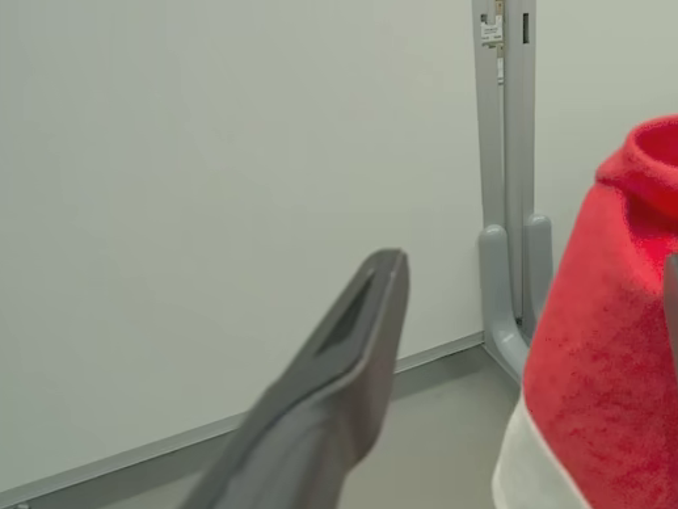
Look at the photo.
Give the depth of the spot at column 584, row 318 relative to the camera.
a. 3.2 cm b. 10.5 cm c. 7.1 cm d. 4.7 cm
b
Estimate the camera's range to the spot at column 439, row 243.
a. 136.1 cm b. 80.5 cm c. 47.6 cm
b
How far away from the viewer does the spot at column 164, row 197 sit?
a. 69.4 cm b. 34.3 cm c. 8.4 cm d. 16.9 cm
a
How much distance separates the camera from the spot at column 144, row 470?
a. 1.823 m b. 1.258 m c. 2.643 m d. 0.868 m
d
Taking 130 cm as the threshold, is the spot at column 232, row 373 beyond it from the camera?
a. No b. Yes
a
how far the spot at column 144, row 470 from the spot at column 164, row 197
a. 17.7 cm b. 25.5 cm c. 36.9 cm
c
